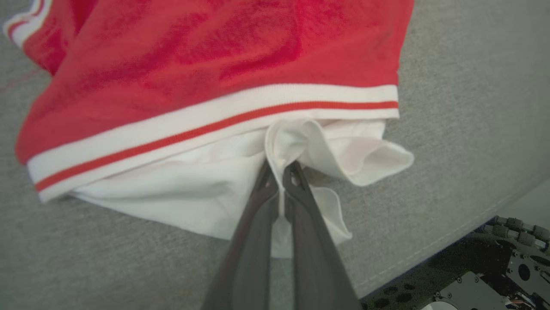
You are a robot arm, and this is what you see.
[request] Could you estimate how far point (478, 100) is from the camera? Measure in inches. Just the number.
[reply] 4.9
[request] how far away is point (407, 129) from point (491, 35)
Measure in inches. Just the number.
[reply] 4.0
[request] Point (409, 211) is how far from the camera? Measure in inches. Just the number.
[reply] 4.4
[request] Can you tell how far point (491, 35) is from the camera? Measure in inches. Just the number.
[reply] 5.3
[request] Estimate how far from the lens point (504, 70) is. Measure in inches. Just the number.
[reply] 5.1
[request] Could you estimate how far point (402, 193) is from the camera? Measure in inches. Just the number.
[reply] 4.4
[request] Please tell me the depth of point (373, 195) as seen from the camera. Measure in inches. Just the number.
[reply] 4.3
[request] What's the distance from my viewpoint to point (407, 129)? Measure in inches. Just the number.
[reply] 4.5
